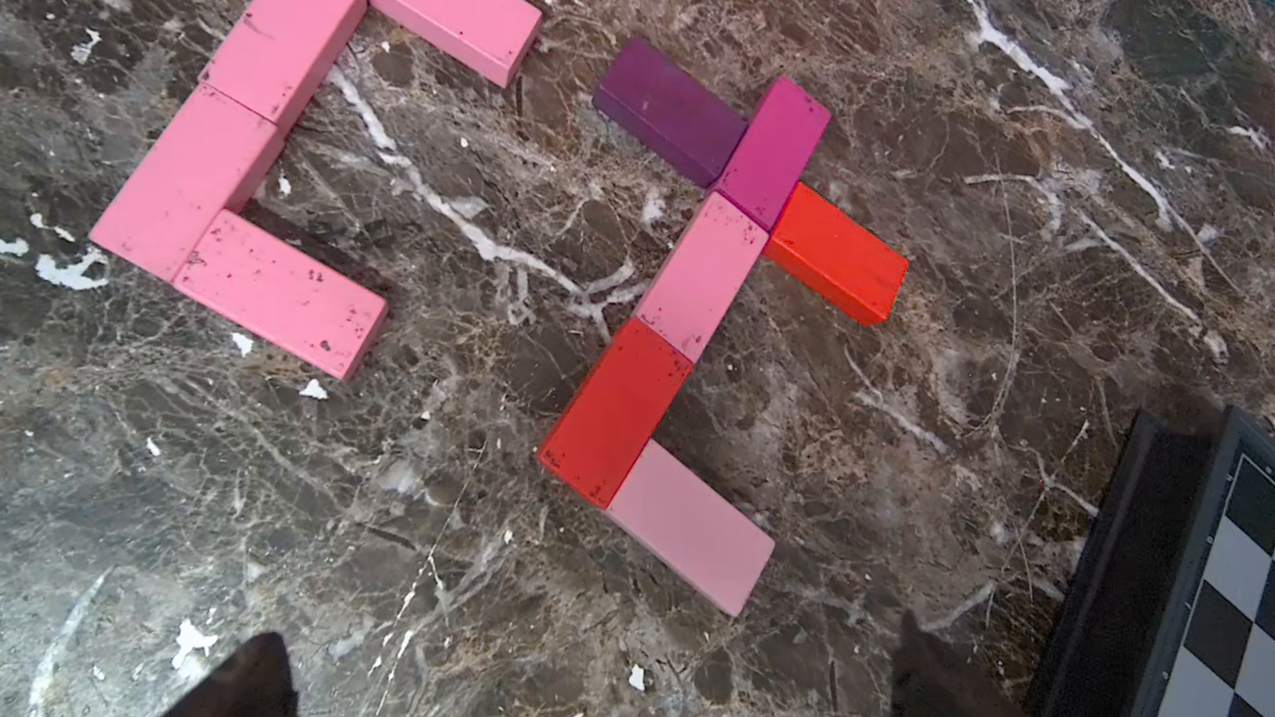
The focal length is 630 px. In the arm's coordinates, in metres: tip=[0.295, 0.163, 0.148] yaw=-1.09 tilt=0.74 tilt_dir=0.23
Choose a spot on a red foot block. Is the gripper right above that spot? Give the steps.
Red foot block: pixel (592, 448)
Where the gripper would land: (502, 554)
Offset right in the image ≈ 0.029 m
Offset up in the image ≈ 0.034 m
Image right, in the arm's axes = (cos(yaw), sin(yaw)) = (cos(-1.09), sin(-1.09)) = (0.462, -0.887)
Image up, in the arm's axes = (-sin(yaw), cos(yaw)) = (0.887, 0.462)
Move = offset right · image right + offset up · image up = 0.029 · (0.462, -0.887) + 0.034 · (0.887, 0.462) = (0.044, -0.010) m
Goal = tip + move = (0.295, 0.163) + (0.044, -0.010) = (0.339, 0.153) m
Length of the move = √(0.044² + (-0.010)²) = 0.045 m
Lined up (within 0.02 m)? 0.045 ≥ 0.02, so no
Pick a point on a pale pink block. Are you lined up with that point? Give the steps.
Pale pink block: pixel (667, 507)
Where the gripper would land: (502, 554)
Offset right in the image ≈ 0.058 m
Offset up in the image ≈ 0.016 m
Image right, in the arm's axes = (cos(yaw), sin(yaw)) = (cos(-1.09), sin(-1.09)) = (0.462, -0.887)
Image up, in the arm's axes = (-sin(yaw), cos(yaw)) = (0.887, 0.462)
Move = offset right · image right + offset up · image up = 0.058 · (0.462, -0.887) + 0.016 · (0.887, 0.462) = (0.041, -0.044) m
Goal = tip + move = (0.295, 0.163) + (0.041, -0.044) = (0.336, 0.119) m
Length of the move = √(0.041² + (-0.044)²) = 0.060 m
Lined up (within 0.02 m)? 0.060 ≥ 0.02, so no
